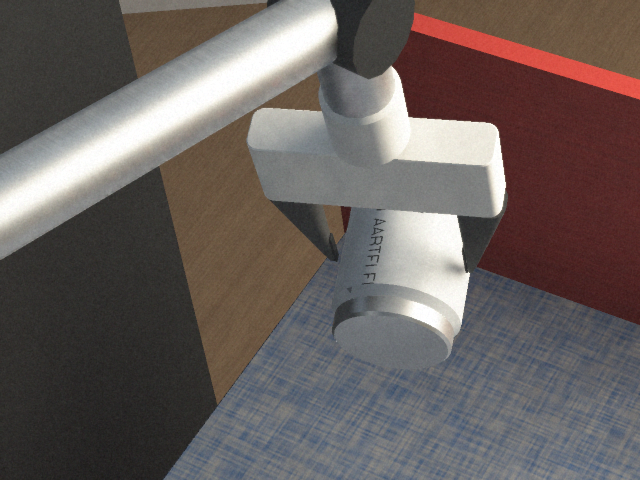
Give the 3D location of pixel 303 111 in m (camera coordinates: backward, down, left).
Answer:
(-1.101, -0.076, 0.010)

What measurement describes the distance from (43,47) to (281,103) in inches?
58.35

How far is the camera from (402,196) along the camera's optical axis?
1108 millimetres

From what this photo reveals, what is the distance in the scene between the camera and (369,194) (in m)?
1.113

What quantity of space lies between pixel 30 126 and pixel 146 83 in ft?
2.578

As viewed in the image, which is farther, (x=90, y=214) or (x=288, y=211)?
(x=90, y=214)

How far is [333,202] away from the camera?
3.705 ft

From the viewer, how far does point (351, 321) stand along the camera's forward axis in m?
1.183

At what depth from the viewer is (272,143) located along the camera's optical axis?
1.093 m

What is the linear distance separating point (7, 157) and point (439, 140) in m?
0.317

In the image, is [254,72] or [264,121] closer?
[254,72]

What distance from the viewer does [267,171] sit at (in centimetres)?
111.2

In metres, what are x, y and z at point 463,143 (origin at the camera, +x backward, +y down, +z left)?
(-1.072, -0.056, -0.083)

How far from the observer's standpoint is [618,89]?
1.428 metres

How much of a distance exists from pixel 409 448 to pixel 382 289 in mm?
405

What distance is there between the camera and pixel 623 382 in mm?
1573

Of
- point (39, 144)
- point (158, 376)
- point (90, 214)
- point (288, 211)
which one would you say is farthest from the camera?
point (158, 376)
